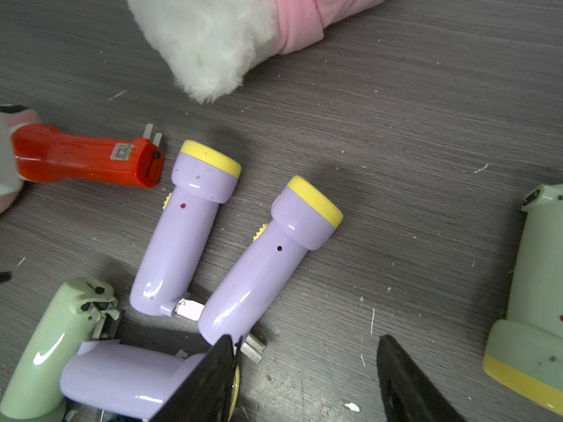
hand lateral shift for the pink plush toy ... 0.06 m left
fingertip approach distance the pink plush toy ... 0.11 m
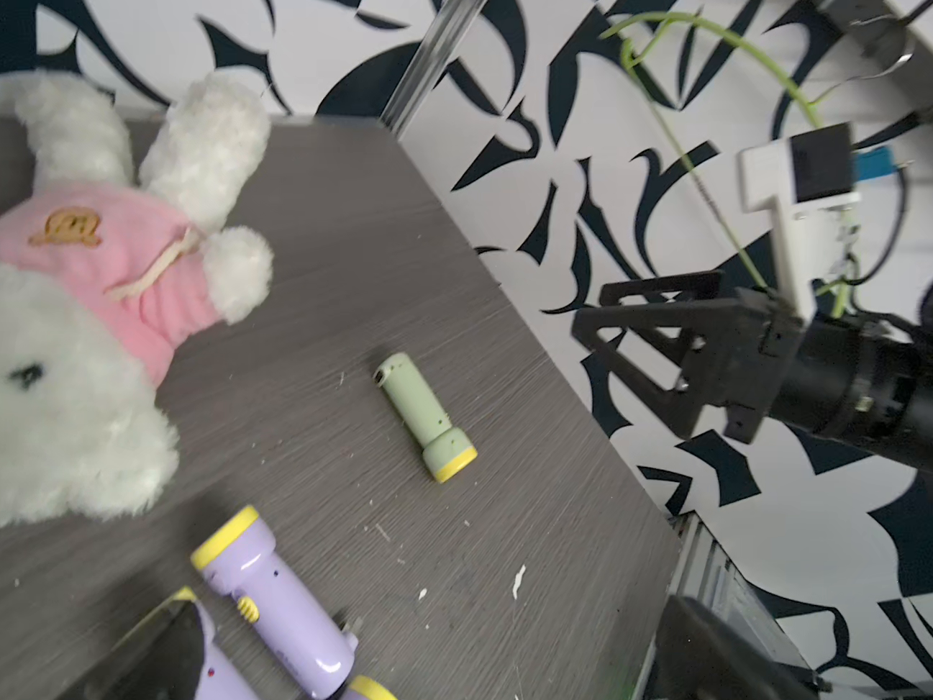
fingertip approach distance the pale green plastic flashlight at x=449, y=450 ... 0.30 m
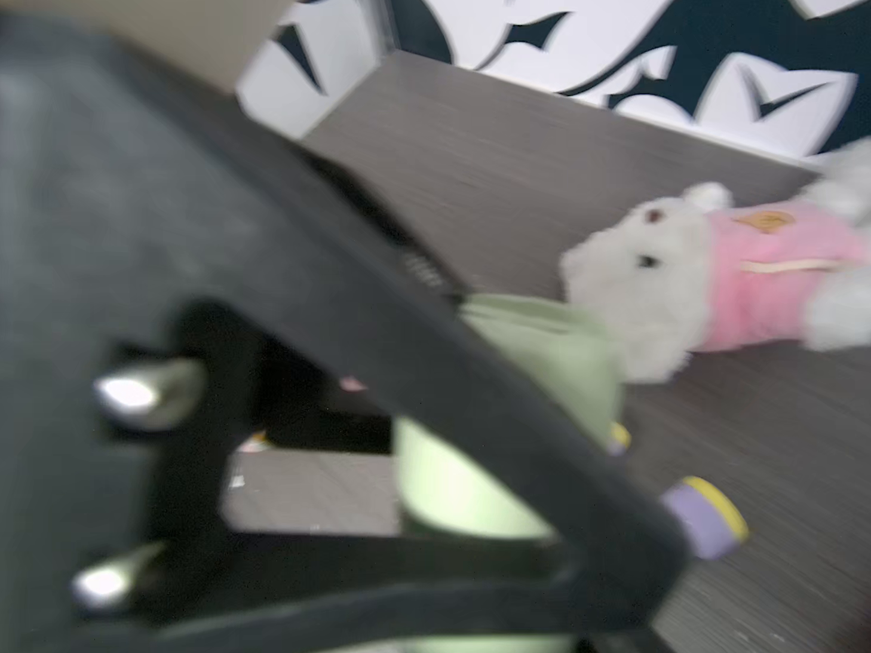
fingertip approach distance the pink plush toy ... 0.21 m
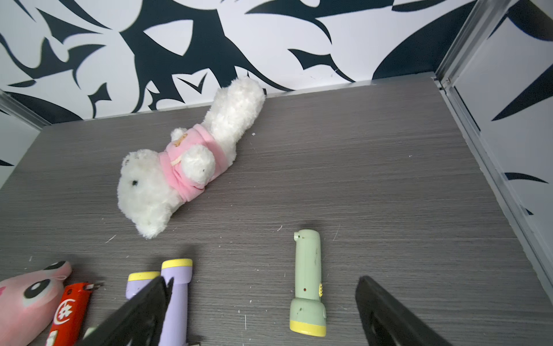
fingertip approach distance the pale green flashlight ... 0.08 m
